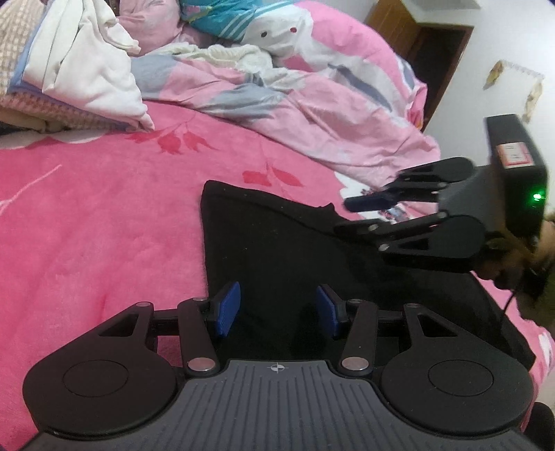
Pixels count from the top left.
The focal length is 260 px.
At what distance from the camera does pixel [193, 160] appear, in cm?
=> 30.4cm
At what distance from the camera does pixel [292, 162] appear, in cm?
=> 44.9cm
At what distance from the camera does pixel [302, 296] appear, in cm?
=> 17.7cm
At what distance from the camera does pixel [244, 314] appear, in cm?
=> 14.8cm
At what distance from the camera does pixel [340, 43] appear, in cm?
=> 65.1cm
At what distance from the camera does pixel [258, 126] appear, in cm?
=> 49.7cm
